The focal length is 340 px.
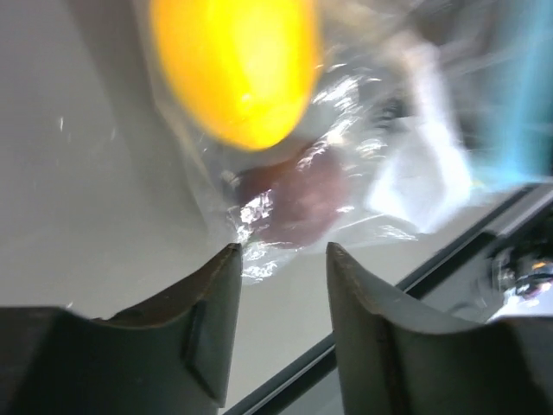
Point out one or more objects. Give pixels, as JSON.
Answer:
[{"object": "lemon", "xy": [233, 69]}]

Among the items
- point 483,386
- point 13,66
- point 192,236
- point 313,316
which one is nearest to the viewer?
point 483,386

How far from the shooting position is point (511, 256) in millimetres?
385

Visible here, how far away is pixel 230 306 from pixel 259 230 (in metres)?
0.072

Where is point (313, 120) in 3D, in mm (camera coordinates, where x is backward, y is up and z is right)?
(-205, 53, 20)

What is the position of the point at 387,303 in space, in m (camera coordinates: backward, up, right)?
(-0.086, -0.024, 0.027)

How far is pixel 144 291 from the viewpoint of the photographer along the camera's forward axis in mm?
191

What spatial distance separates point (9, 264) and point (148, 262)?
0.061 meters

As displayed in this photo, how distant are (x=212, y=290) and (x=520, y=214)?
40.9cm

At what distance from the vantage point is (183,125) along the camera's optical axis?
0.565 feet

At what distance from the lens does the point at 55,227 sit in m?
0.159

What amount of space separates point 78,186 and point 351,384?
144mm

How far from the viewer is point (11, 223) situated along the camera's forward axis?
0.490ft

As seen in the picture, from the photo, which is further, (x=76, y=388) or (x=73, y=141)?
(x=73, y=141)

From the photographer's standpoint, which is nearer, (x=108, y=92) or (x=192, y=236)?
(x=108, y=92)

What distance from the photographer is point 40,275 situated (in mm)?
162

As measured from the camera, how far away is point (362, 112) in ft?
0.711

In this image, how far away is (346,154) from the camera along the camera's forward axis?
0.719ft
